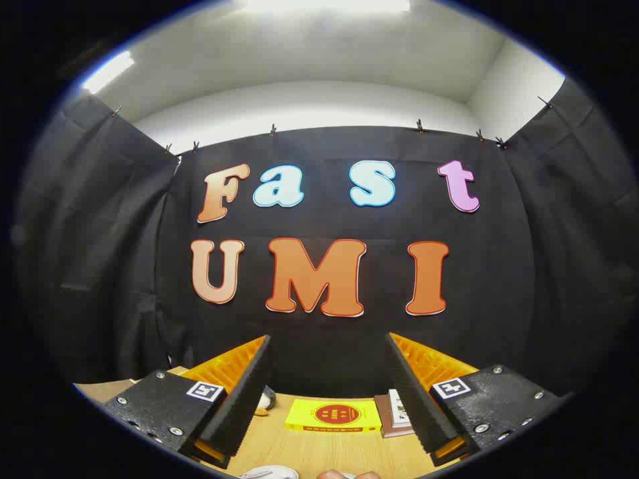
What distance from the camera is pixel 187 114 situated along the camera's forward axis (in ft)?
4.807

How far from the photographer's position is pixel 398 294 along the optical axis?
72.1 cm

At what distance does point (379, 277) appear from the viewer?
0.751 metres

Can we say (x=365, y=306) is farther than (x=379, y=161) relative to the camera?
No

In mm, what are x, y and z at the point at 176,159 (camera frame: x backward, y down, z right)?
(-1199, -656, -1012)

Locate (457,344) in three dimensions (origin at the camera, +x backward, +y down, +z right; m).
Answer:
(-0.620, 0.456, 0.526)

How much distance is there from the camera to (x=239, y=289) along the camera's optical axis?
835mm

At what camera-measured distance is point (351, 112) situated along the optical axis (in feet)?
3.623

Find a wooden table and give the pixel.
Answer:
(321, 449)

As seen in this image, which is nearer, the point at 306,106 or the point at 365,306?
the point at 365,306

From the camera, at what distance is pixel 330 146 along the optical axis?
3.160ft

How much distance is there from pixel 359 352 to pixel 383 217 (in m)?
0.592

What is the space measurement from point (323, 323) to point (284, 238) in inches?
15.88

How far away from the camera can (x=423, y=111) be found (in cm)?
105.2

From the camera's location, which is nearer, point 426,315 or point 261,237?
point 426,315

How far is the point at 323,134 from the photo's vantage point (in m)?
0.999

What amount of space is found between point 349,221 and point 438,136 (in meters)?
0.732

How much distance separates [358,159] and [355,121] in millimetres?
404
